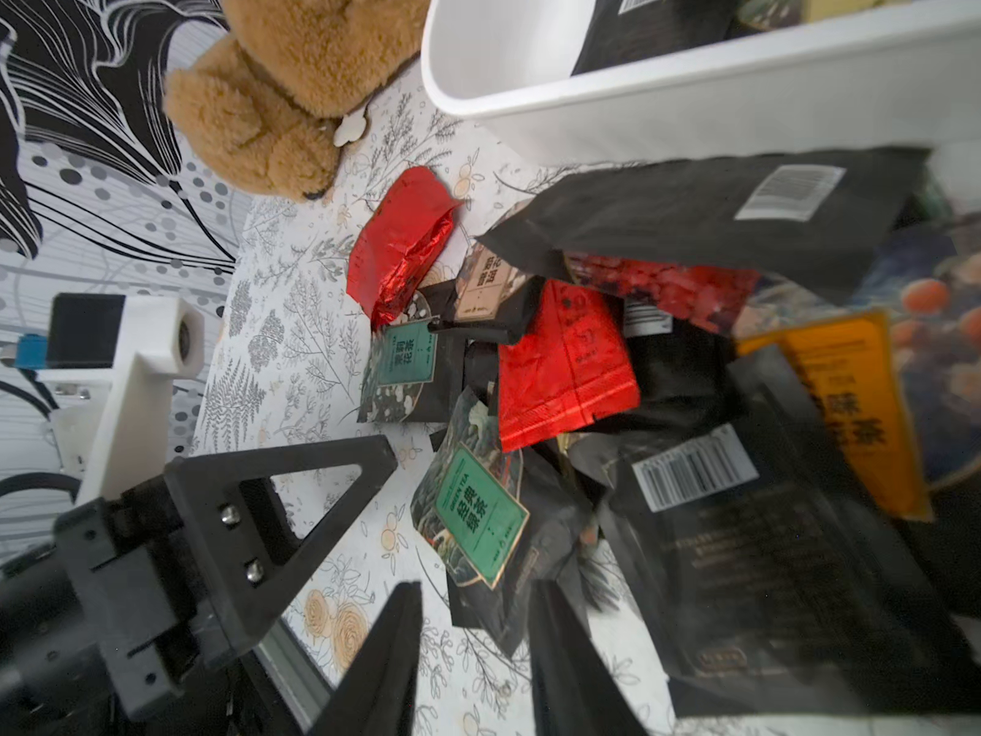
**Suppose the brown plush toy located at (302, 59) gets flicked horizontally so it leaves the picture as soon as possible. Does it go right or left? Return JSON.**
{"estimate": "left"}

**If the gripper moved sideways into the brown plush toy, which side of the gripper, right or left, would trail behind the contact, as the camera sees it? Return JSON.**
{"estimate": "right"}

